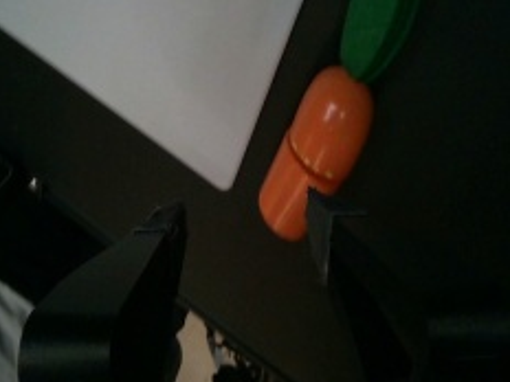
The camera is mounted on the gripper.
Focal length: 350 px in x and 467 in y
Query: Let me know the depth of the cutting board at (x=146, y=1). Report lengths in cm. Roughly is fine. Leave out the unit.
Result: 20
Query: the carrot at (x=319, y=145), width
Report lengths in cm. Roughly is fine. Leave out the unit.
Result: 3
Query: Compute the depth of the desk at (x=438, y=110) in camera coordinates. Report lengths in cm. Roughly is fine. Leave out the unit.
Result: 16
